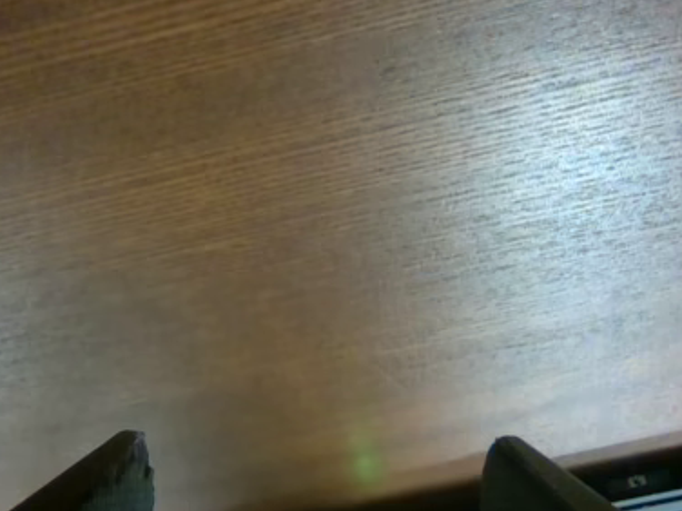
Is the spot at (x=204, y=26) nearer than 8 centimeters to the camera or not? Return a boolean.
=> False
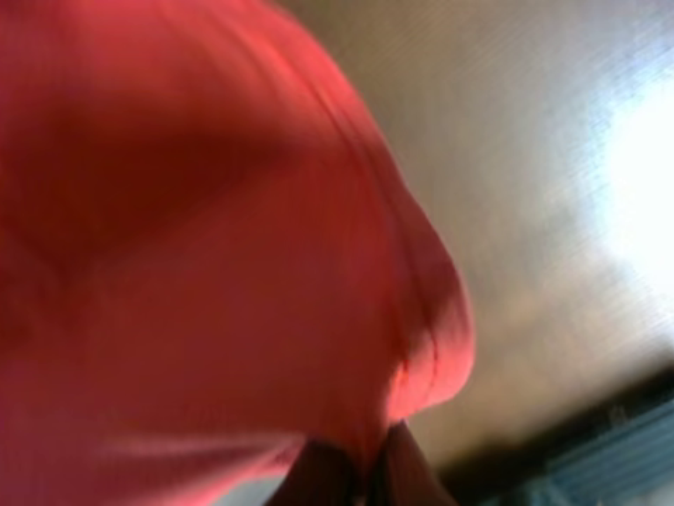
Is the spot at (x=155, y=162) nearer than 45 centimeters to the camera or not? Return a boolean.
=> True
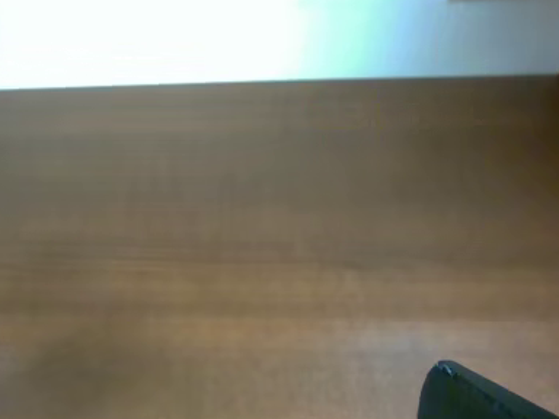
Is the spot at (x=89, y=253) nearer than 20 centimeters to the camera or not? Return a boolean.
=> False
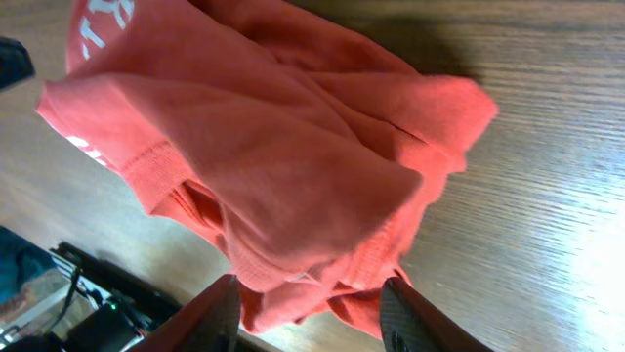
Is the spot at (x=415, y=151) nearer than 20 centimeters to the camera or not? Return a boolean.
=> True
